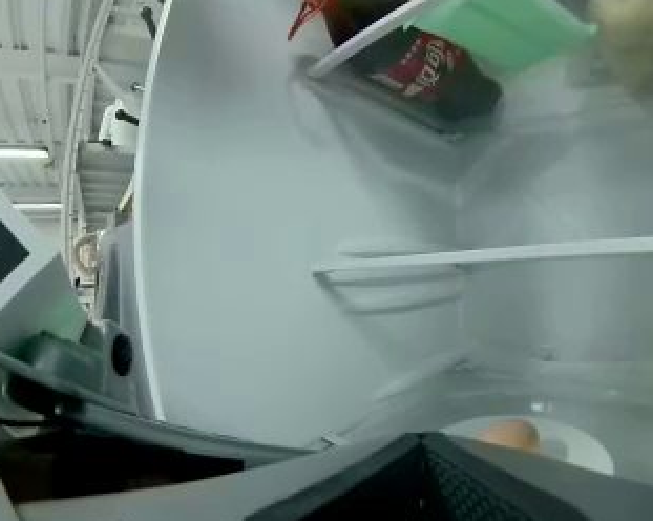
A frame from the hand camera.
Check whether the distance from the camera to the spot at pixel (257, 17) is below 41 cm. yes
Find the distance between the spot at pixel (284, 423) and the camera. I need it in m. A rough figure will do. 0.28 m
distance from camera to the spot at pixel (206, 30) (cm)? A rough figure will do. 26 cm
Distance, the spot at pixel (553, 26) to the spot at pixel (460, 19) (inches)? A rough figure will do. 3 in
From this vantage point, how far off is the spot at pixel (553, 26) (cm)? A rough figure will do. 20 cm
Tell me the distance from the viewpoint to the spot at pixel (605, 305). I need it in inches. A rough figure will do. 12 in
